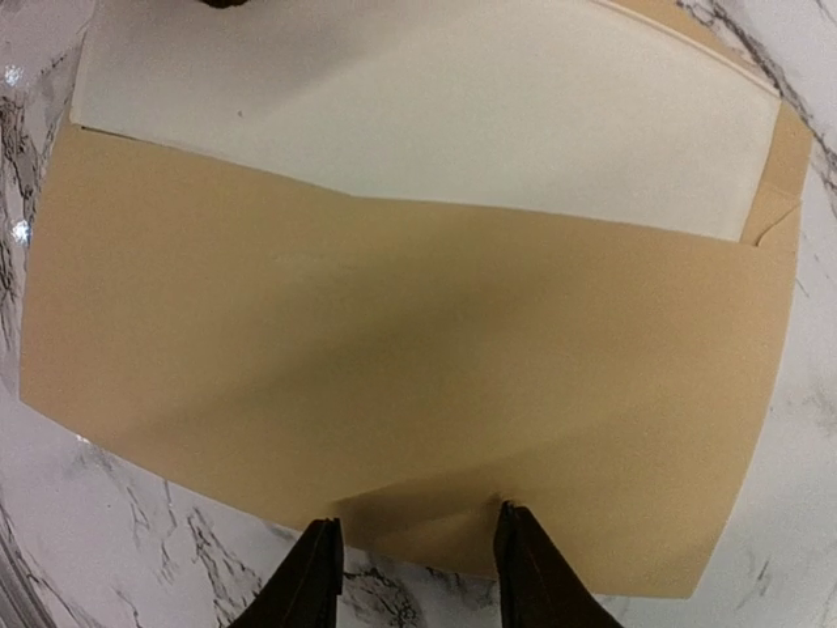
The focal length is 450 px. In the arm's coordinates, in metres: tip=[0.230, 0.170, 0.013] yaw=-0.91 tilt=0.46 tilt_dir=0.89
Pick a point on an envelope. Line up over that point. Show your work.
Envelope: pixel (301, 349)
Going straight down, the gripper lands at: (415, 529)
Error right in the image ≈ -0.025 m
Error up in the image ≈ 0.044 m
Image right, in the arm's axes = (cos(yaw), sin(yaw)) = (cos(-0.91), sin(-0.91)) = (0.614, -0.790)
Image up, in the arm's axes = (-sin(yaw), cos(yaw)) = (0.790, 0.614)
Move = error right * image right + error up * image up = -0.025 * (0.614, -0.790) + 0.044 * (0.790, 0.614) = (0.019, 0.047) m
New position = tip + move = (0.230, 0.170) + (0.019, 0.047) = (0.249, 0.217) m
Length of the move = sqrt(0.019^2 + 0.047^2) = 0.051 m
Lined up already (within 0.02 m)? 0.051 >= 0.02, so no
